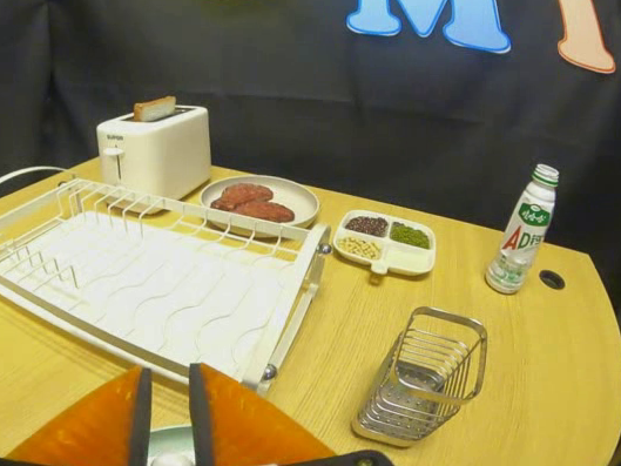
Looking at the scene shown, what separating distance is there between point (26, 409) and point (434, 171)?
2.633 feet

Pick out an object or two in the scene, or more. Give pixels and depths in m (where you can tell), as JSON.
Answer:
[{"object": "white wire dish rack", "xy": [140, 274]}, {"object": "divided snack tray", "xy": [385, 241], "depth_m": 0.567}, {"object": "metal wire basket", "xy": [424, 371]}, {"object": "white toaster", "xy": [155, 148], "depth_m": 0.517}, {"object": "bottle", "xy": [522, 230]}]

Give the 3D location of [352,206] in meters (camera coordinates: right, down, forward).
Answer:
(0.078, -0.054, 0.696)

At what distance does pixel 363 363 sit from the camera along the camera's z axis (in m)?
0.36

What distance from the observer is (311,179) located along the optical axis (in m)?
0.84

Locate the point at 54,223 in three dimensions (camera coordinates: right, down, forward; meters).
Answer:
(-0.372, -0.014, 0.475)

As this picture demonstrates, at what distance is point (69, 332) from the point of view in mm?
308

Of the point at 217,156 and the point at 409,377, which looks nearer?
the point at 409,377

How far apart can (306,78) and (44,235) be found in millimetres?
597

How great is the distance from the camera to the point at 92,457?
69 mm

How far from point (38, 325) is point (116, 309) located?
89mm

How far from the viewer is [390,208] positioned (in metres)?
0.71

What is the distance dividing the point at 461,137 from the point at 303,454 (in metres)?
0.77

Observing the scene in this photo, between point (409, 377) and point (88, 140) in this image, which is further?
point (88, 140)

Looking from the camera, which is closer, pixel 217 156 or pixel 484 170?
pixel 484 170

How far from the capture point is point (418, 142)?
29.77 inches

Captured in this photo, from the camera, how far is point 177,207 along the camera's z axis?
1.594 ft

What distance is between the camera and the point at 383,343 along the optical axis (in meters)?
0.39
